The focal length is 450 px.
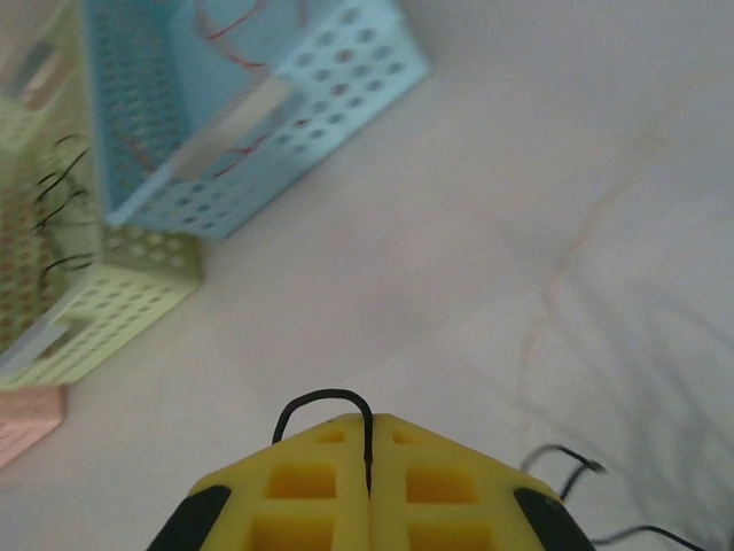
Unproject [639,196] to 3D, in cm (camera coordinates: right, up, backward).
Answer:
(11.6, 3.3, -18.8)

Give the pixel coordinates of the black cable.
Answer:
[329, 393]

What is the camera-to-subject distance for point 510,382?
203mm

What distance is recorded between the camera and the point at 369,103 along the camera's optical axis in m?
0.26

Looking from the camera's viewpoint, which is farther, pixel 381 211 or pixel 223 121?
pixel 381 211

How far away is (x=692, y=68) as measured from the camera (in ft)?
0.61

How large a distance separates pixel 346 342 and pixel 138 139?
0.714ft

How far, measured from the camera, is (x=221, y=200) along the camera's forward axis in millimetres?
287

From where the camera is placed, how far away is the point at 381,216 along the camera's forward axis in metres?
0.26

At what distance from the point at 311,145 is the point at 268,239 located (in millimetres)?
73

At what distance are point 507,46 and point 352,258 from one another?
141 millimetres

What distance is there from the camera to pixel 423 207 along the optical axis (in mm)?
245

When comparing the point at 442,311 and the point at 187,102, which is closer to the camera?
the point at 442,311

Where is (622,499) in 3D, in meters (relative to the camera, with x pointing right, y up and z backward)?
(0.099, -0.086, -0.172)

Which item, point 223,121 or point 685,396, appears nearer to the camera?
point 685,396

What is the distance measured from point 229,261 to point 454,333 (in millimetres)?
180

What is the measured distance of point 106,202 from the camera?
0.27m

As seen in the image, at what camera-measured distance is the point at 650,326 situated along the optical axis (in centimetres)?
17.8
